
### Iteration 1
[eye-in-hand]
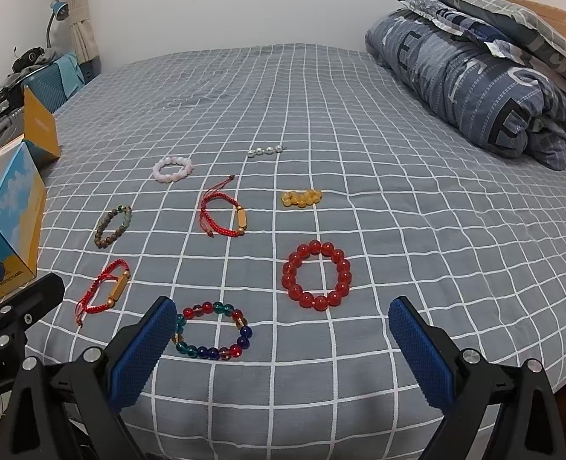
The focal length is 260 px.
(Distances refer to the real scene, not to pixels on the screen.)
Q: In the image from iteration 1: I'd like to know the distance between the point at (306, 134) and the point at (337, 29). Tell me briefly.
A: Roughly 907mm.

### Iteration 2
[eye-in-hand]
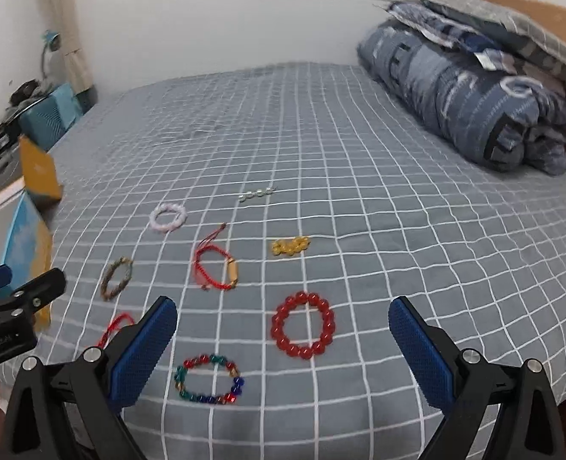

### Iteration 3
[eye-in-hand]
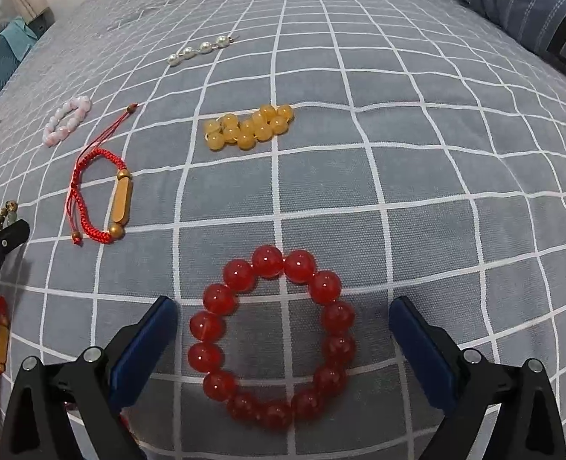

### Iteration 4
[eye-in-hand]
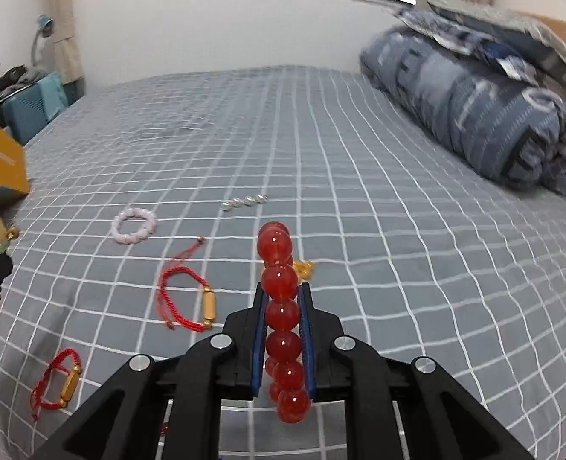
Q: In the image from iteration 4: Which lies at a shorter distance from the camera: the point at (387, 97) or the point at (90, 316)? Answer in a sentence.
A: The point at (90, 316) sits closer.

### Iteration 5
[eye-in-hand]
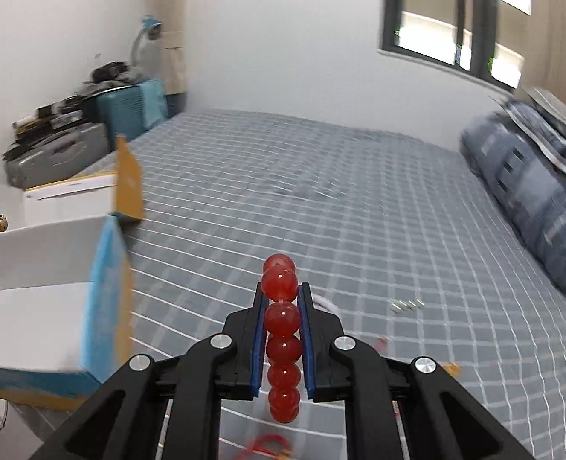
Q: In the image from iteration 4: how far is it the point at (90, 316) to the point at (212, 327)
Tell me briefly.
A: About 134mm apart.

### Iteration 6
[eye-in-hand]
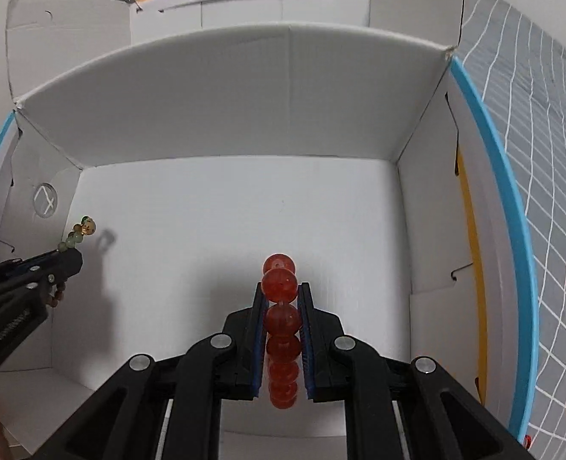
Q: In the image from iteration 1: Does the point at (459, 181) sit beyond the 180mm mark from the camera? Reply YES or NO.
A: YES
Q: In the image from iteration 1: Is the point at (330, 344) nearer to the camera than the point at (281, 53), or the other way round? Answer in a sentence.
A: That's the point at (330, 344).
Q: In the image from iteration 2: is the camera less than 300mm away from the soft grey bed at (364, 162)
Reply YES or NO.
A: NO
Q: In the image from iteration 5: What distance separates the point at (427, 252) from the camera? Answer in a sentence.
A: The depth is 500mm.
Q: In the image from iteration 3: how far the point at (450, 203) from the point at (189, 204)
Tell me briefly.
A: Around 132mm, point to point.
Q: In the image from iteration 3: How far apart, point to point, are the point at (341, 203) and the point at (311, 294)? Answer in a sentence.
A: It comes to 44mm.
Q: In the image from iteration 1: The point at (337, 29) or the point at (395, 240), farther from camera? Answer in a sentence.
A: The point at (337, 29) is further.
